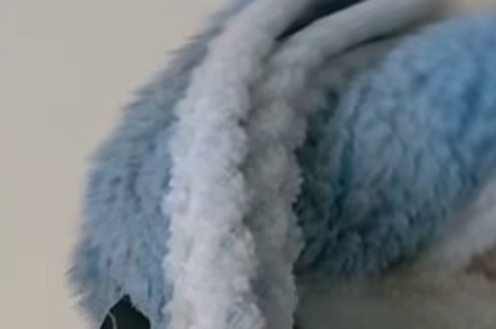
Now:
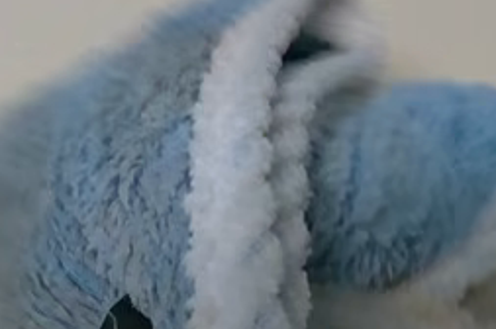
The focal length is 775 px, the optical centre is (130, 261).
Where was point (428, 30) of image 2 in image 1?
out of view
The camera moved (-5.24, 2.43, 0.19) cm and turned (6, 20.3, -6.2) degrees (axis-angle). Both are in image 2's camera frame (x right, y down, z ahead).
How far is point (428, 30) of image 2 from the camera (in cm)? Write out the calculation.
In image 1: out of view, so can't triangulate
Depth by eye ≈ 21.0 cm
